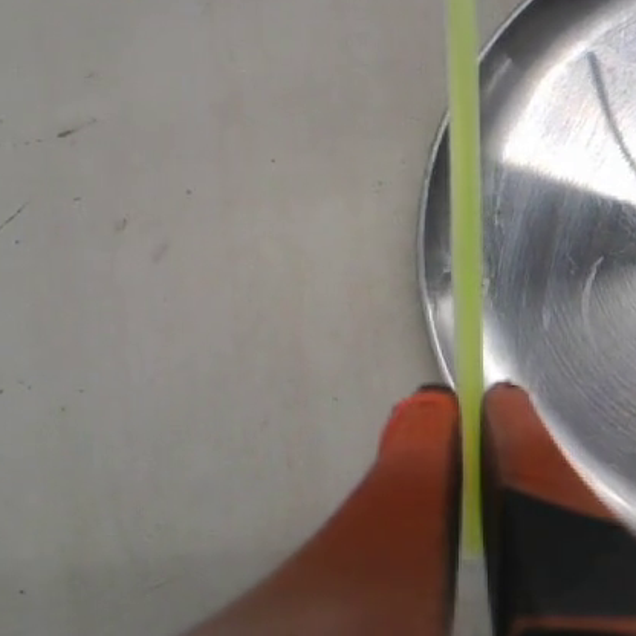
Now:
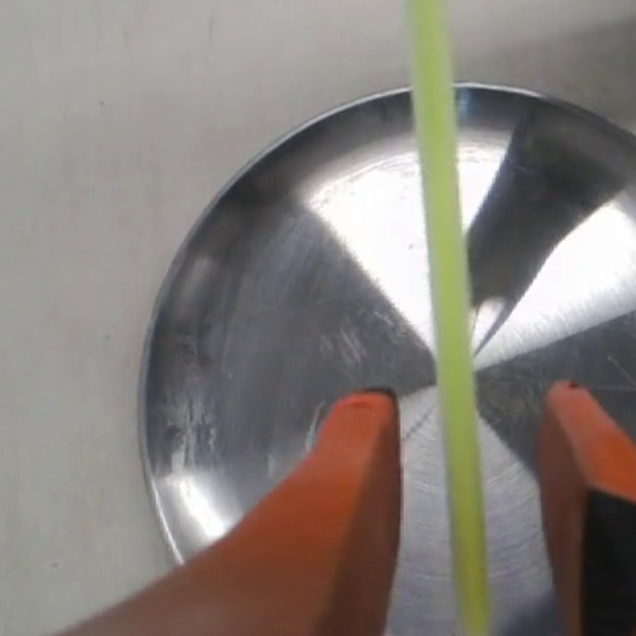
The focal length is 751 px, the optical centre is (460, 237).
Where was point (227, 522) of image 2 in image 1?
[499, 371]
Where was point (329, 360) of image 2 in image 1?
[610, 215]
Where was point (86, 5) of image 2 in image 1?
out of view
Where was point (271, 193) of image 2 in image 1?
[555, 33]
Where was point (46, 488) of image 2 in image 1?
[326, 322]
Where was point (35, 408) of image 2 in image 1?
[316, 246]
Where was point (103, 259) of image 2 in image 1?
[379, 103]
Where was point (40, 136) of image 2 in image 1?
out of view
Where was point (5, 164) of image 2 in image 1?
[287, 7]
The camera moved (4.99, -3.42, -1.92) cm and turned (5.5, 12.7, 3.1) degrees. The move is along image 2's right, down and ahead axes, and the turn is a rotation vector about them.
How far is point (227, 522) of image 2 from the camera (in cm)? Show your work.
Match in image 1: (499, 371)
Lens distortion: small
With the camera's turn undone = (499, 371) rotated by (-5.5, -12.7, -3.1) degrees = (340, 452)
Disparity in x = 340 - 227 = 113 px
Pixels from centre = 340 - 460 = -120 px
Depth = (focal length · move right - pixels from centre · move ahead) / disparity = (751 · 4.99 - (-120) · (-1.92)) / 113 = (3747.49 - 230.4) / 113 = 3517.09 / 113 = 31.1 cm
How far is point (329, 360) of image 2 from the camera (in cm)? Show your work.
Match in image 1: (610, 215)
Lens distortion: small
With the camera's turn undone = (610, 215) rotated by (-5.5, -12.7, -3.1) degrees = (442, 284)
Disparity in x = 442 - 329 = 113 px
Pixels from centre = 442 - 460 = -18 px
Depth = (focal length · move right - pixels from centre · move ahead) / disparity = (751 · 4.99 - (-18) · (-1.92)) / 113 = (3747.49 - 34.56) / 113 = 3712.93 / 113 = 32.9 cm
